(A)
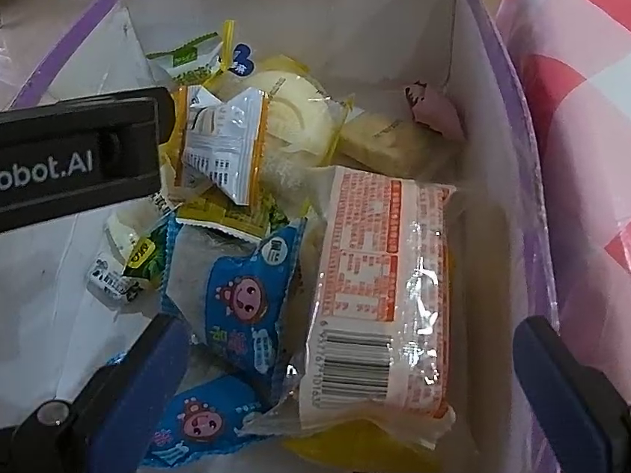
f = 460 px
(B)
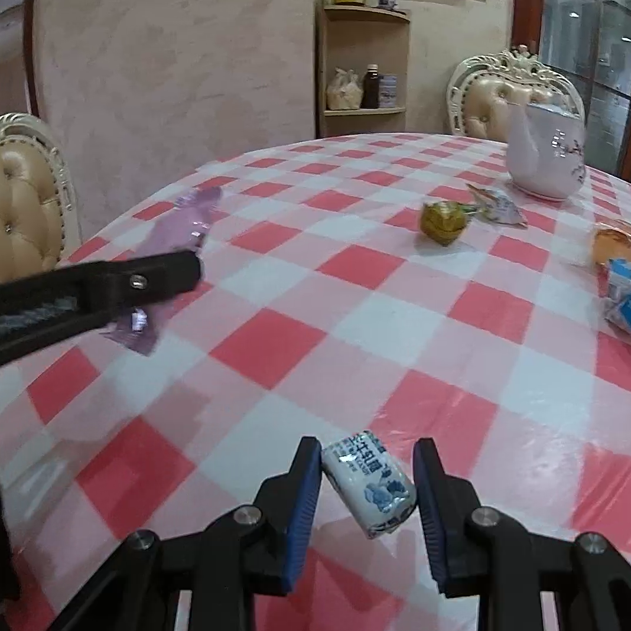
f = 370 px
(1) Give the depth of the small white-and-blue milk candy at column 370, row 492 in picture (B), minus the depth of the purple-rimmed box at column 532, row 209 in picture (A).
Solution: -4.8 cm.
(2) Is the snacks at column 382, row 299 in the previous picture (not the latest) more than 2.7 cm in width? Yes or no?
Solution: Yes.
